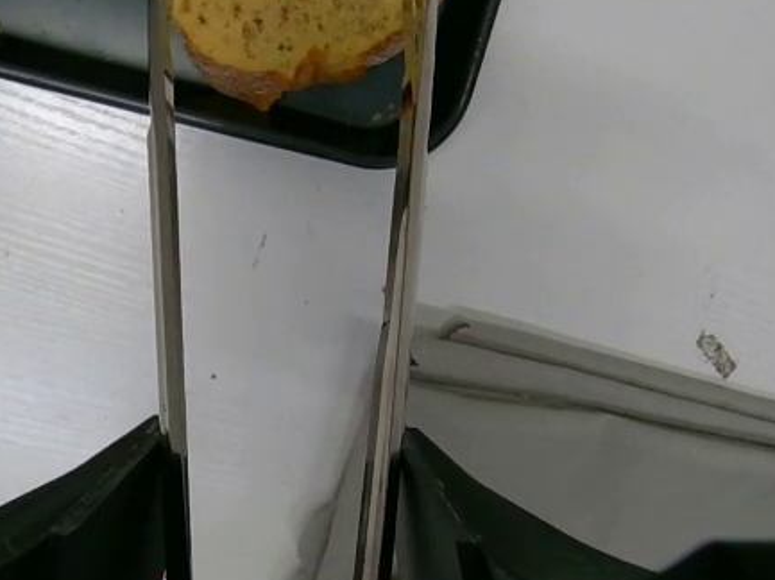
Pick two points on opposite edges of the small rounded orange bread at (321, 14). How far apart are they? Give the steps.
Actual size: about 8.3 cm
Endpoints: (174, 14), (401, 14)
Apparent size = 401 - 174 = 227 px
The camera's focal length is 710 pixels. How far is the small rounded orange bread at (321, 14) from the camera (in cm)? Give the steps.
Depth = focal length * actual size / apparent size = 710 * 8.3 / 227 = 26.0 cm
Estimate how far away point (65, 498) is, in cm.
9.9
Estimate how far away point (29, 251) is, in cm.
30.4
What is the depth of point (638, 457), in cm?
36.1
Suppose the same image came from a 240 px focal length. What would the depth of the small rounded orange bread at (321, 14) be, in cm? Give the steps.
Depth = focal length * actual size / apparent size = 240 * 8.3 / 227 = 8.8 cm
